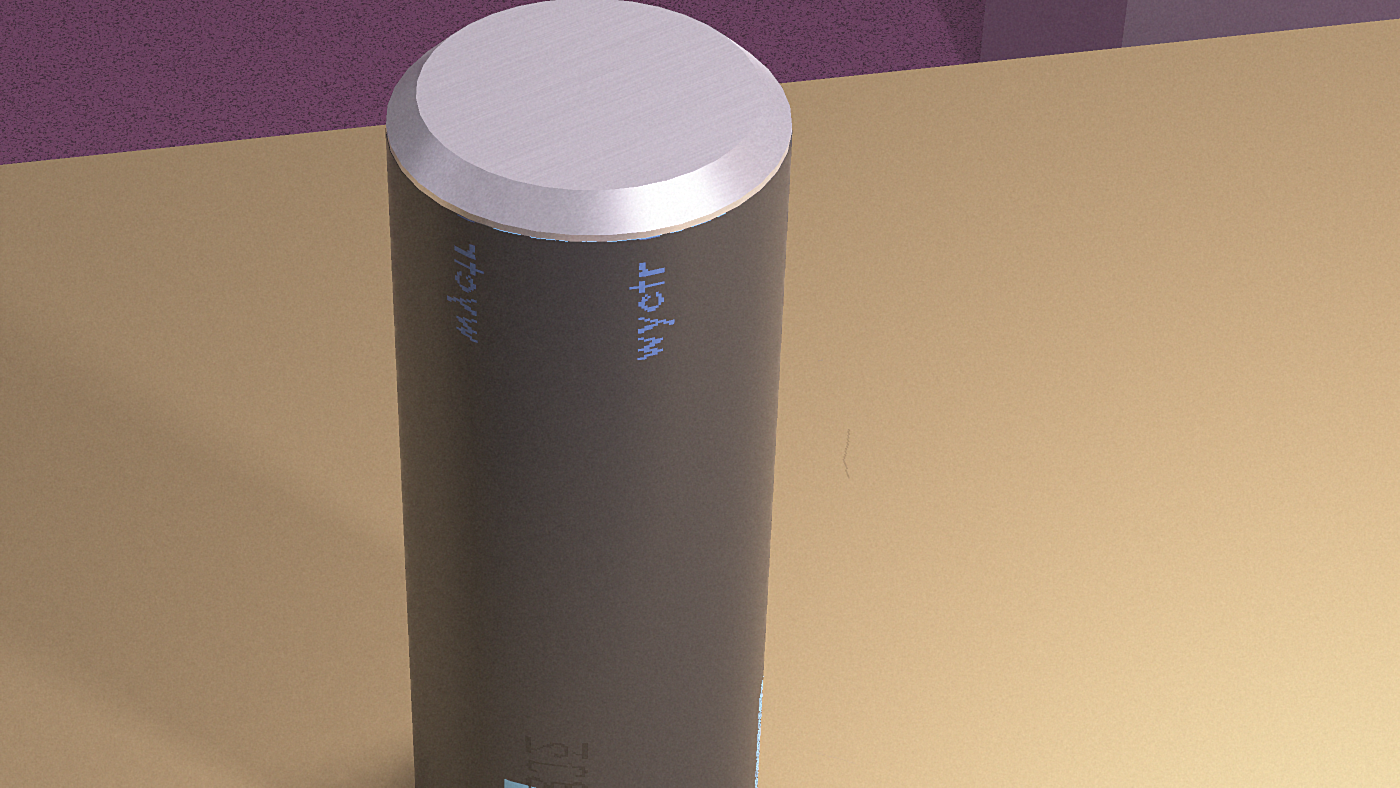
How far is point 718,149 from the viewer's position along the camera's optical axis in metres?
0.395

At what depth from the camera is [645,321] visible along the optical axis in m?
0.397

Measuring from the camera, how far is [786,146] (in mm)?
403

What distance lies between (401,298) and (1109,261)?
0.740ft

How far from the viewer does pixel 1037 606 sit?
528mm

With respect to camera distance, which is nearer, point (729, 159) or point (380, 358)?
point (729, 159)

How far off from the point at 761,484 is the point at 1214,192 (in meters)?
0.219

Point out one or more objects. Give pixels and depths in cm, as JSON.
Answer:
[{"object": "can", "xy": [587, 395], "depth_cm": 40.3}]

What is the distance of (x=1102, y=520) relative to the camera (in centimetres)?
54.6

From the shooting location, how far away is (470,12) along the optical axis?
89.78 inches

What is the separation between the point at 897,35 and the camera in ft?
7.451

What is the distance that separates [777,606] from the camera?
526 mm

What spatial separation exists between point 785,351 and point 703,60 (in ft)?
0.570

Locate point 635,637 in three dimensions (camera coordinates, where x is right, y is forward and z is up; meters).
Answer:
(-0.009, 0.431, -0.034)

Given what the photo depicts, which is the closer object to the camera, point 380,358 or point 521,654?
point 521,654

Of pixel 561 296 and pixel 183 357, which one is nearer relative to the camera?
pixel 561 296

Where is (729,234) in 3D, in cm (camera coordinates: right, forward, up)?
(0.4, 39.6, 2.0)

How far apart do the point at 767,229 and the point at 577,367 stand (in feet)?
0.100
